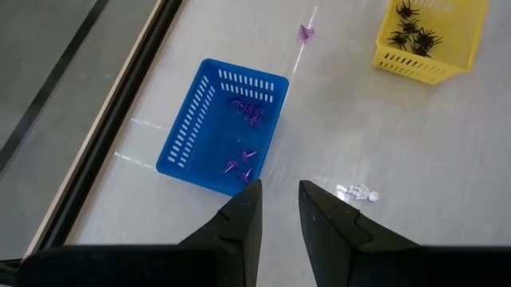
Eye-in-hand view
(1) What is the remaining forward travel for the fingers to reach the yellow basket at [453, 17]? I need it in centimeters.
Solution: 32.4cm
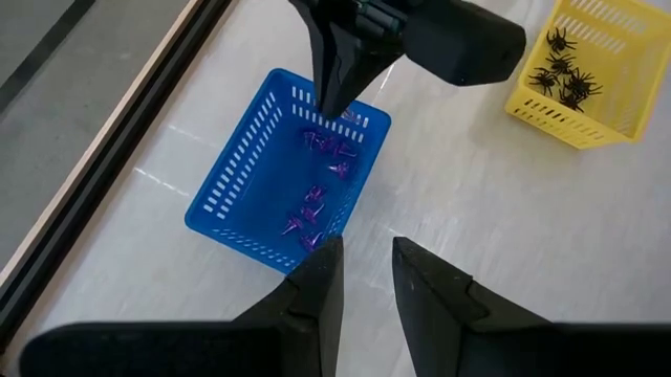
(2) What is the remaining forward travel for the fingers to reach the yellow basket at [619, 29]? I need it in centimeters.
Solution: 29.1cm
